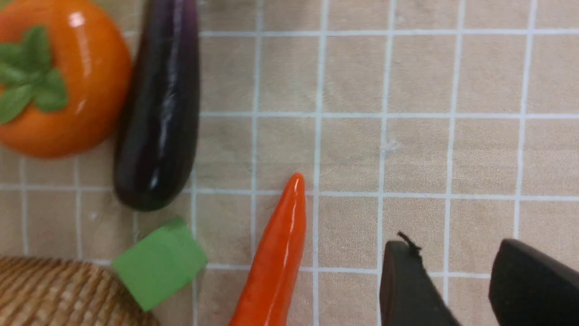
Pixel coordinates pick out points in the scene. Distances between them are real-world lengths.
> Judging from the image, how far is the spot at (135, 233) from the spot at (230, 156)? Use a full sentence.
The Euclidean distance from the spot at (135, 233) to the spot at (230, 156) measures 87 millimeters.
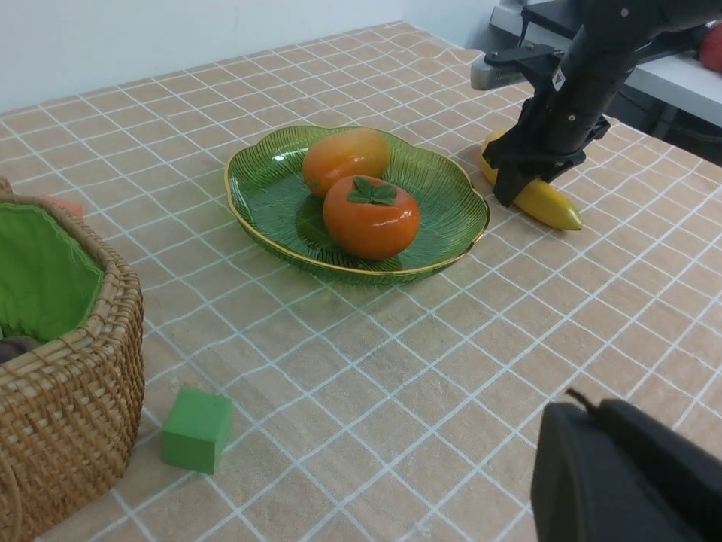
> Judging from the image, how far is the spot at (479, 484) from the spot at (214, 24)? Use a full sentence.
The Euclidean distance from the spot at (479, 484) to the spot at (214, 24) measures 700 millimeters.
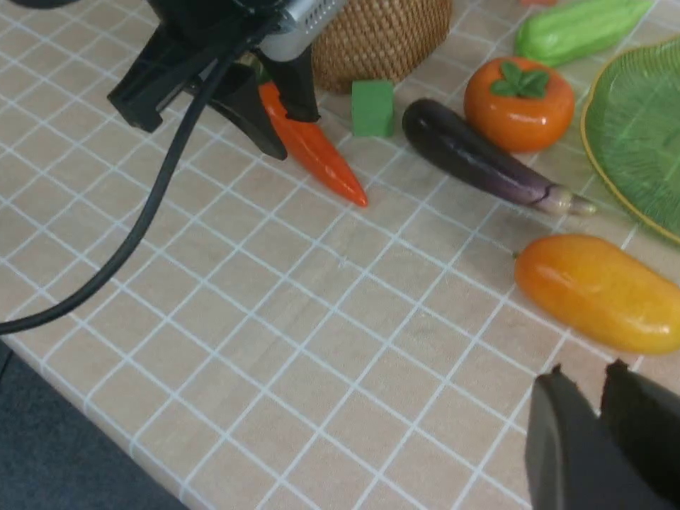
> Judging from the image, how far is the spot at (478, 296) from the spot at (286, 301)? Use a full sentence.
The Euclidean distance from the spot at (478, 296) to the spot at (286, 301) measures 144 millimeters.
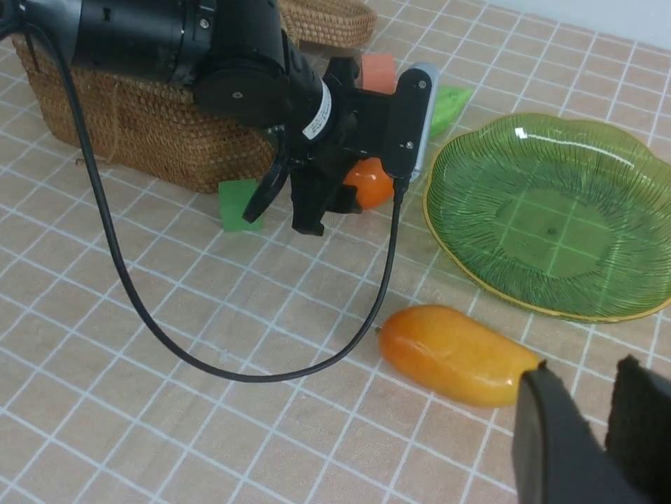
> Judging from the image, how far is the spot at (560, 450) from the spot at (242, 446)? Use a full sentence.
The Euclidean distance from the spot at (560, 450) to the spot at (242, 446) measures 421 millimeters.
